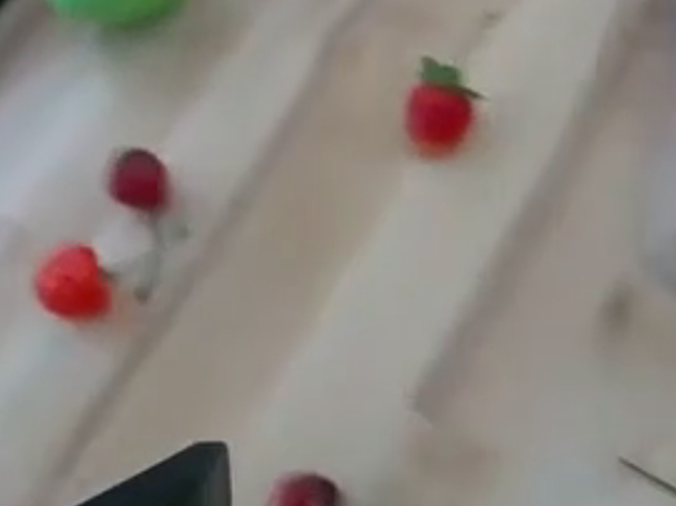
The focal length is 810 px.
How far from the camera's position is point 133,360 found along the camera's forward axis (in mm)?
289

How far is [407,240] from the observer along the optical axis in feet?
0.972

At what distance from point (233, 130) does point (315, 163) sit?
3.5 cm

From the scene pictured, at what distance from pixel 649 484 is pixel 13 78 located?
0.287m

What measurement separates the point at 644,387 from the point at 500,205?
8.4 centimetres

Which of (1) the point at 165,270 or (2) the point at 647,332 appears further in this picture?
(1) the point at 165,270

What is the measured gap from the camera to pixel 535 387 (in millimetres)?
270

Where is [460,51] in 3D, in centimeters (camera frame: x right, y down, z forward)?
(4.9, -7.9, 32.6)

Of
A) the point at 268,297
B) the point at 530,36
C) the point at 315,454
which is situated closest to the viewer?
the point at 315,454

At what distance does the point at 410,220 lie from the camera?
29.9 cm

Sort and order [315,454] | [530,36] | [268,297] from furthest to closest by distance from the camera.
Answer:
[530,36] > [268,297] > [315,454]

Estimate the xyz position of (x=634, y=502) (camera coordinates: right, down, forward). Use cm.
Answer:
(9.7, 8.2, 25.1)

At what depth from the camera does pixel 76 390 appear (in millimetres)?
287

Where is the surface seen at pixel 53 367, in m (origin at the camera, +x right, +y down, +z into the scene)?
(-0.100, 0.041, 0.291)

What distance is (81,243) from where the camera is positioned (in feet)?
1.014

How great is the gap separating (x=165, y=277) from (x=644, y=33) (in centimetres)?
20.9

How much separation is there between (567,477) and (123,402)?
0.154m

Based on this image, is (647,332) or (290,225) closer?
(647,332)

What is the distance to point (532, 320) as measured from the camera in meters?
0.280

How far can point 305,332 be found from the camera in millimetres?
287

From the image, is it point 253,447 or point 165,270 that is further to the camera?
point 165,270

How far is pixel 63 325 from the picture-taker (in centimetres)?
29.7

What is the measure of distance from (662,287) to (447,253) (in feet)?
0.254
